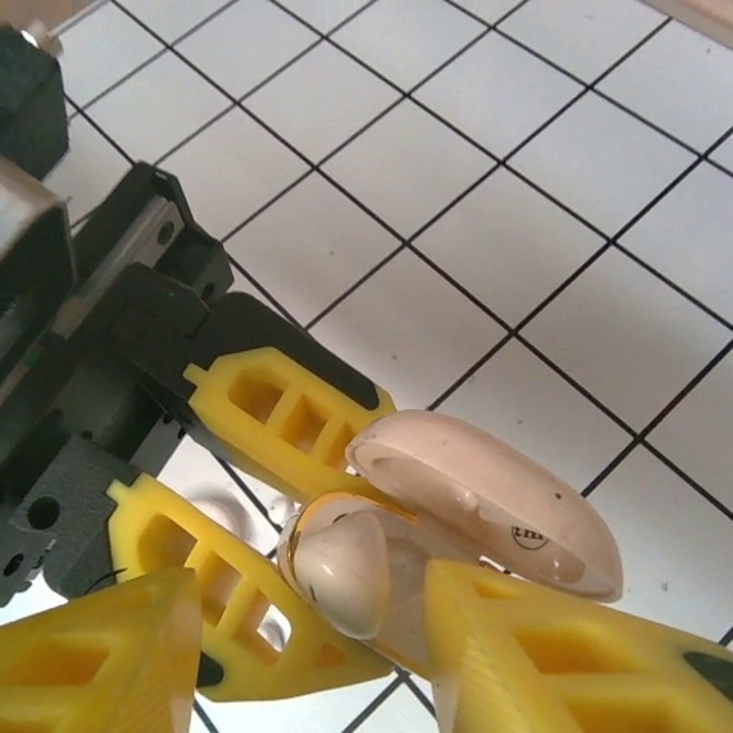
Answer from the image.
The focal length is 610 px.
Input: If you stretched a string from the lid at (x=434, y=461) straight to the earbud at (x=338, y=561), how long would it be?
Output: About 2.3 centimetres
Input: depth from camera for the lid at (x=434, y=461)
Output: About 10.0 centimetres
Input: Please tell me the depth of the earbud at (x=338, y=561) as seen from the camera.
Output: About 10.1 centimetres
